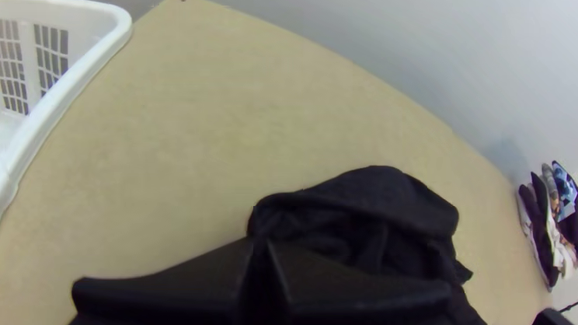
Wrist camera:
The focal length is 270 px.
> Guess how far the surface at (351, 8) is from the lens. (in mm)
The depth is 446 millimeters.
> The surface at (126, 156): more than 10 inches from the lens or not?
No
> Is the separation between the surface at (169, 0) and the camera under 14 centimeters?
No
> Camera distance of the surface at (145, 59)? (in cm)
Close to 21.7 centimeters.
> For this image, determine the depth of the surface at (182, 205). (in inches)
Depth: 6.3 inches.
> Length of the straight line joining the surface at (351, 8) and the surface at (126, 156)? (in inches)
The distance is about 18.6 inches.
